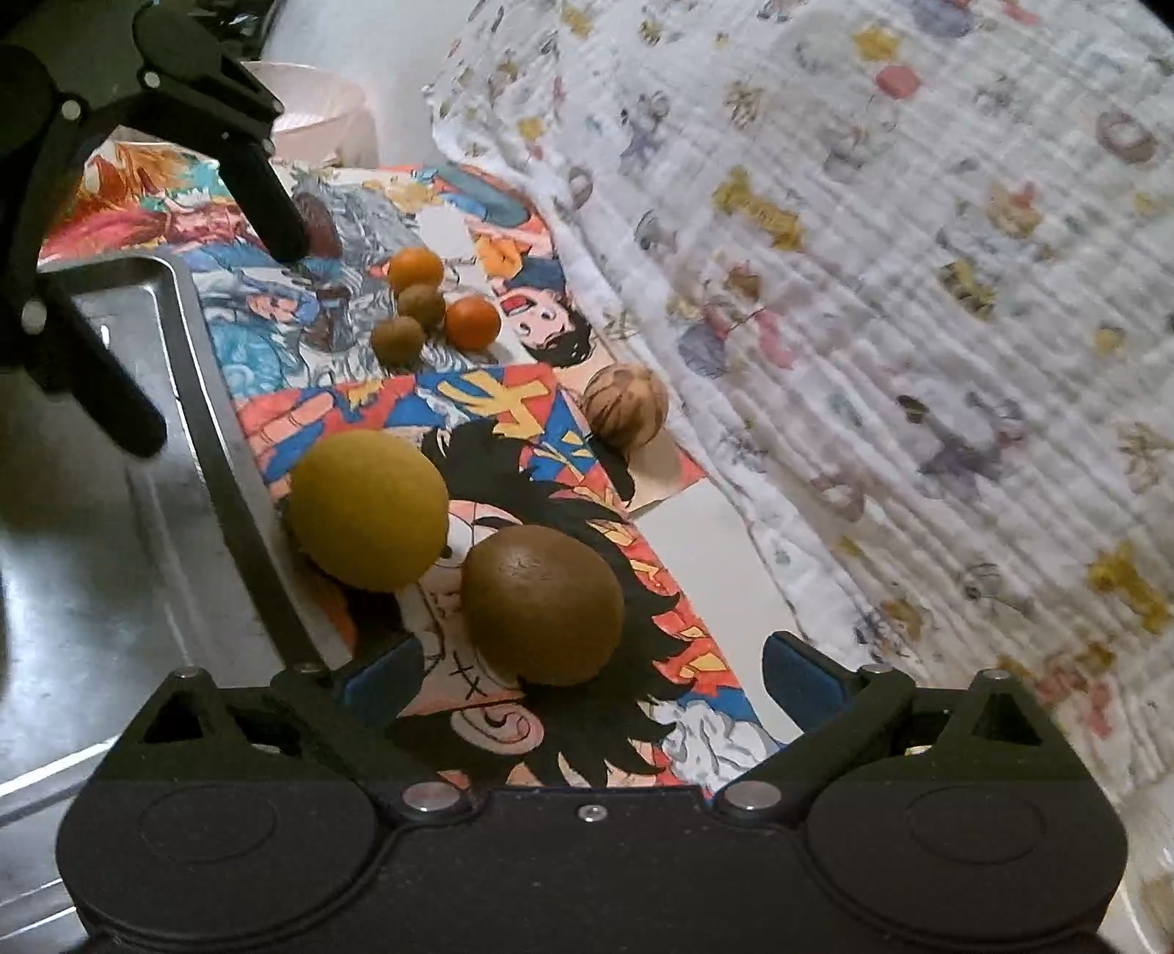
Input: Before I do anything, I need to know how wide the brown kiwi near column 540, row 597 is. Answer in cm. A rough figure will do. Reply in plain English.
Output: For the brown kiwi near column 540, row 597, the width is 6 cm.
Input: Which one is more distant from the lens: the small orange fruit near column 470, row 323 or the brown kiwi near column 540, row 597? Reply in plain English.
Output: As for the small orange fruit near column 470, row 323 and the brown kiwi near column 540, row 597, the farther away is the small orange fruit.
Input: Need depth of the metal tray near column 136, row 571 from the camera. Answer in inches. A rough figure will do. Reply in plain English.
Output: The metal tray near column 136, row 571 lies at roughly 6 in from the camera.
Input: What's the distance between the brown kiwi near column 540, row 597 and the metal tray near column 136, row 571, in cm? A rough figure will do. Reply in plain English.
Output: A straight line from the brown kiwi near column 540, row 597 to the metal tray near column 136, row 571 would be 15 cm long.
